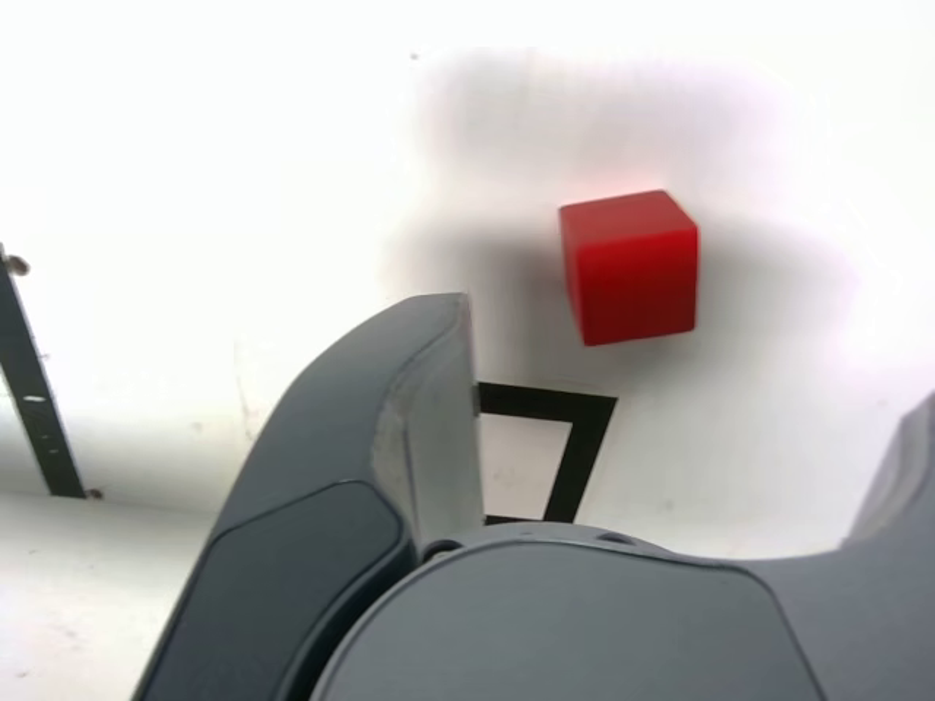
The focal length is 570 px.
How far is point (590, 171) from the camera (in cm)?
21.1
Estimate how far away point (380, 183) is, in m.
0.215
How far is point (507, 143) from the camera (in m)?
0.207
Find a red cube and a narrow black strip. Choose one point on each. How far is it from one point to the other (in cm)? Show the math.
Red cube: pixel (631, 244), depth ≈ 18.7 cm
Narrow black strip: pixel (31, 393), depth ≈ 27.1 cm
Difference across the image ≈ 26.8 cm
Depth difference = 27.1 - 18.7 = 8.4 cm
Straight-line distance = √(difference across the image² + depth difference²) = √(26.8² + 8.4²) = 28.1 cm
